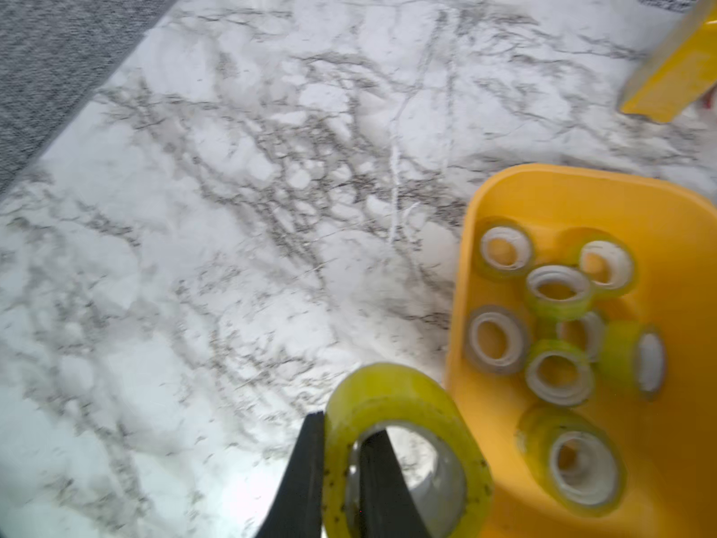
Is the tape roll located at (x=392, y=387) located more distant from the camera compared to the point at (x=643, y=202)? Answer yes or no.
no
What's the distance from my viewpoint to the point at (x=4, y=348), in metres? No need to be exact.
around 0.27 m
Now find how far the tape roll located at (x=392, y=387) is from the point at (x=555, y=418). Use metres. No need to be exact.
around 0.19 m
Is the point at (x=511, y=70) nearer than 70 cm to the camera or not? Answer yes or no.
yes
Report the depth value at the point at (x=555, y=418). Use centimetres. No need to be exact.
around 21 cm
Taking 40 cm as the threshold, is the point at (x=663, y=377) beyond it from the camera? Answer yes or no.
no
